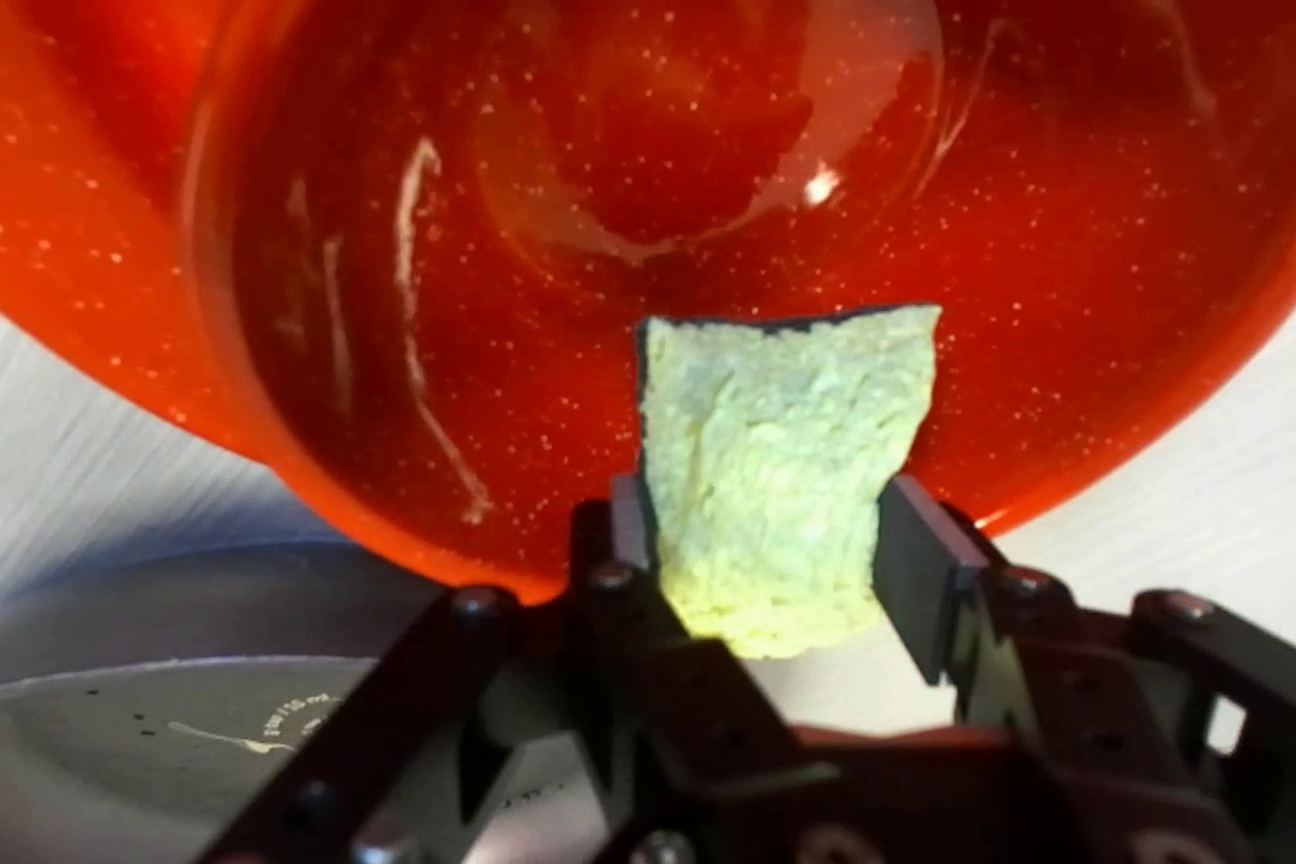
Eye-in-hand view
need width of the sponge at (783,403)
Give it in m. 0.04 metres, roughly.
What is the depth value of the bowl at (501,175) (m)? Roughly 0.17 metres from the viewpoint.
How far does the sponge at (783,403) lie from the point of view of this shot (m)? 0.15 metres.
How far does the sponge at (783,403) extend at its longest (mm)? Estimated 63 millimetres.
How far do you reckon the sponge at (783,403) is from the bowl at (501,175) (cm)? Around 7 centimetres.
